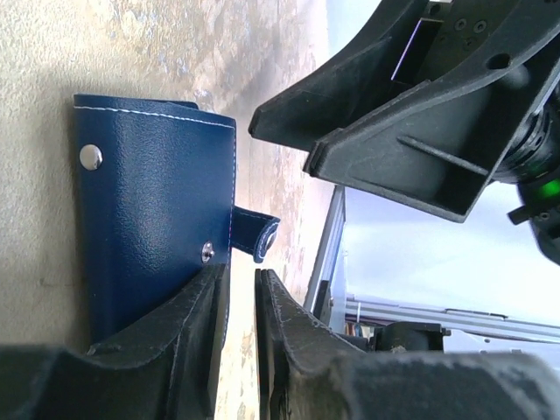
Operator: Check whether the distance from the camera to pixel x=32, y=59 exceeds 4.6 cm.
Robot: yes
Operator: Camera distance of pixel x=17, y=108? Tell me briefly.
Robot: About 8.6 cm from the camera.
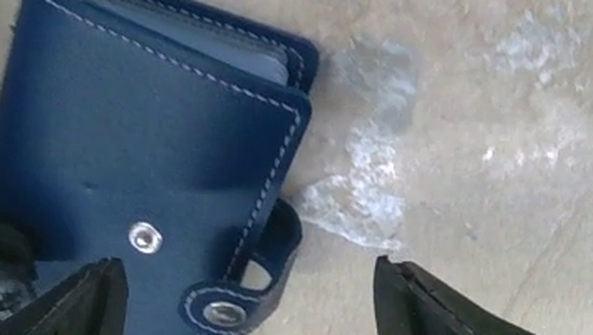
Operator: Check whether the distance from the camera to pixel x=56, y=41 exceeds 10 cm.
Robot: yes
Operator: Camera distance of pixel x=575, y=49? Tell me briefly.
Robot: About 17.6 cm from the camera.
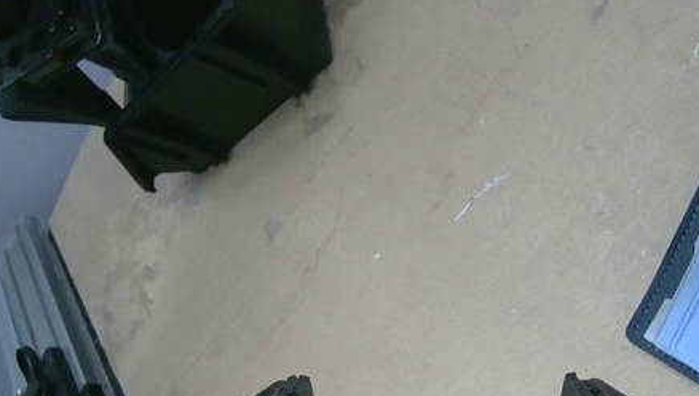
Operator: Check whether the distance from the camera to pixel x=372, y=32 exceeds 100 cm.
Robot: no
Operator: Camera distance of pixel x=509, y=61? Tell me briefly.
Robot: About 32.8 cm from the camera.
